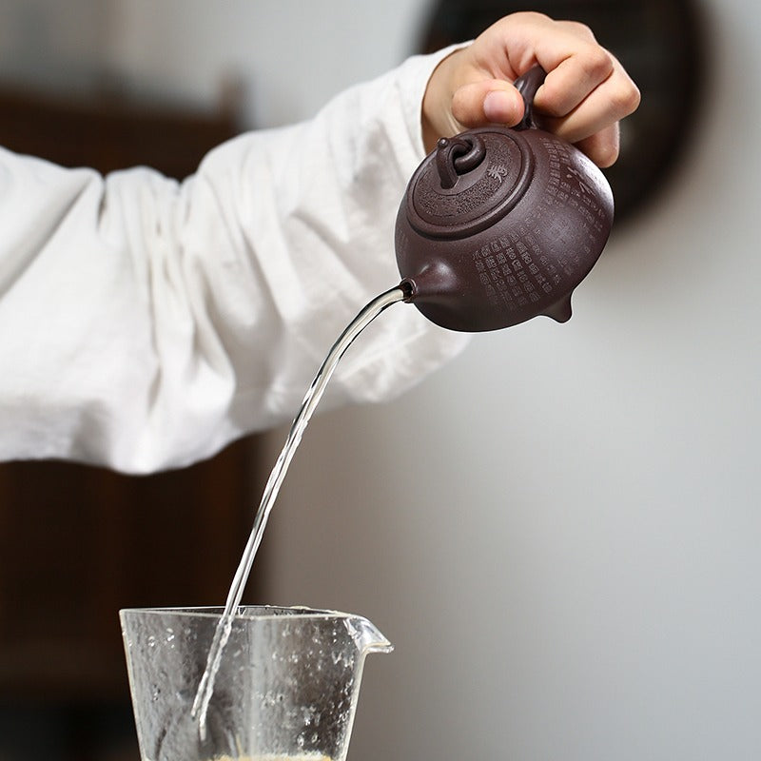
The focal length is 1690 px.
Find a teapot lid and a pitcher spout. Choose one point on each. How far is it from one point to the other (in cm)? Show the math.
Teapot lid: pixel (469, 182), depth ≈ 69.8 cm
Pitcher spout: pixel (366, 635), depth ≈ 64.9 cm
Difference across the image ≈ 18.5 cm
Depth difference = 69.8 - 64.9 = 4.9 cm
Straight-line distance = sqrt(difference across the image^2 + depth difference^2) = sqrt(18.5^2 + 4.9^2) = 19.1 cm
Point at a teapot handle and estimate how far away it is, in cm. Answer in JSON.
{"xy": [529, 93], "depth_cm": 74.9}
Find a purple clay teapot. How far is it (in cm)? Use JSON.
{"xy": [501, 224], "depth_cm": 69.3}
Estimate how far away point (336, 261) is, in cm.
98.3
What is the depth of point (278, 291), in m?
0.998
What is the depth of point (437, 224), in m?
0.701
